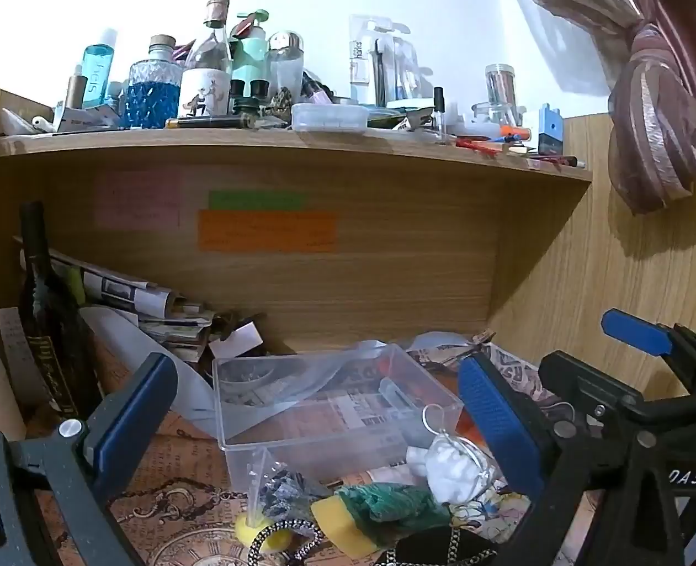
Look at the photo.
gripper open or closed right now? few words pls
Open, jaws wide apart
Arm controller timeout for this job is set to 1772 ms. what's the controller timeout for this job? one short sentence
The arm controller timeout is 1772 ms.
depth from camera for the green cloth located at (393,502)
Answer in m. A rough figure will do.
0.24
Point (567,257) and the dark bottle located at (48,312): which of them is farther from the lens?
point (567,257)
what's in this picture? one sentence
Two blue-padded gripper jaws reach toward a messy wooden desk with a clear bin, a dark bottle, papers and assorted small items, under a shelf full of bottles and containers.
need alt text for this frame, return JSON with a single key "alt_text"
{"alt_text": "Gripper view of a cluttered wooden desk with a clear plastic bin, small items in front of it and a shelf of bottles above"}
